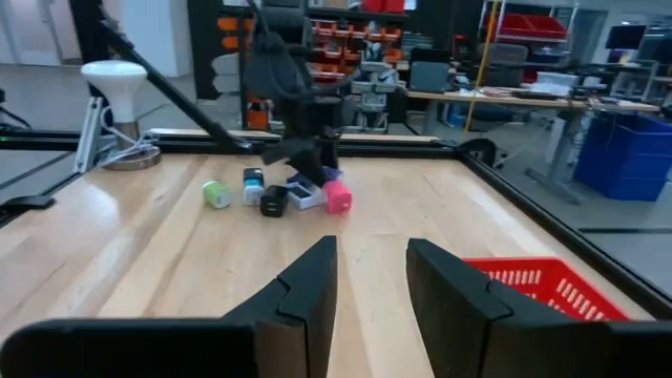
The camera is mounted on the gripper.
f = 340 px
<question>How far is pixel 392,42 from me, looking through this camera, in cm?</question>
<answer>about 221.5cm</answer>
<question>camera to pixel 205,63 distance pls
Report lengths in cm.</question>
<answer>about 442.4cm</answer>
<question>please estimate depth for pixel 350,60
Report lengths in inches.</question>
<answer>about 87.7in</answer>
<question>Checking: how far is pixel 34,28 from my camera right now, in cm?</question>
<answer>about 427.4cm</answer>
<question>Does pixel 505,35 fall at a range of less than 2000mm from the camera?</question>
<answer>no</answer>
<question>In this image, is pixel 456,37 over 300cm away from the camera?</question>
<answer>yes</answer>
